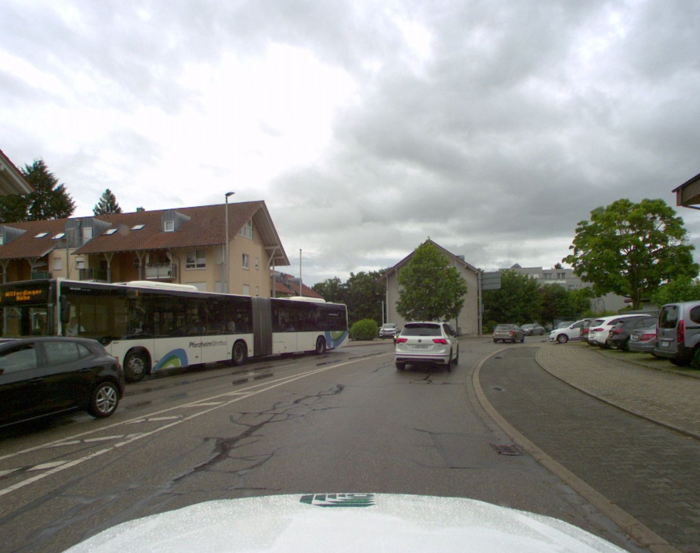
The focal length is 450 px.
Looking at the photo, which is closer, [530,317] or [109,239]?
[109,239]

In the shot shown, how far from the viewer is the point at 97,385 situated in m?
7.35

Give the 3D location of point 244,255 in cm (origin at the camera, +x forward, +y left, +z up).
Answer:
(4166, 986, 186)

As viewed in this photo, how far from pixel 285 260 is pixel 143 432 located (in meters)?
43.6

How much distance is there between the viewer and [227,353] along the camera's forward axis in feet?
54.4

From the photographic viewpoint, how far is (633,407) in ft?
24.7

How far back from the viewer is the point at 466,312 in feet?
198

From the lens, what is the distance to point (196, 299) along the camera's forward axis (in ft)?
50.2

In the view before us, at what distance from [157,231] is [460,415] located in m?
38.7

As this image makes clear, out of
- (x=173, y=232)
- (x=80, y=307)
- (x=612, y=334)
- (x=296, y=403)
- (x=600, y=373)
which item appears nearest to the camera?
(x=296, y=403)

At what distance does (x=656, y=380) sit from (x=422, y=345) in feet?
19.6

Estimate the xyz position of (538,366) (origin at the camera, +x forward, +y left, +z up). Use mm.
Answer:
(15716, -6427, -3101)

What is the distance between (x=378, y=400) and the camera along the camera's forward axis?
914 centimetres

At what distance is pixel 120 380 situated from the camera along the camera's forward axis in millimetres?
7852

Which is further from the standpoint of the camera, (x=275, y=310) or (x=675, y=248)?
(x=675, y=248)

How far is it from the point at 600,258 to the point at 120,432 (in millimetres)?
34022

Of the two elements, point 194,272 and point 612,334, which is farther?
point 194,272

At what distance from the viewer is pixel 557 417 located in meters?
7.24

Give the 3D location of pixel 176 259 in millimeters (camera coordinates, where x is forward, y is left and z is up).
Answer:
(38372, 14930, 1342)

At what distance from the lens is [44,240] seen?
43.1 meters

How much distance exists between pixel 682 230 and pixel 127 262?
44176mm

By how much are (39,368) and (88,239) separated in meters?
40.5

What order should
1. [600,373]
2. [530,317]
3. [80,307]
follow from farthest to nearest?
[530,317], [600,373], [80,307]
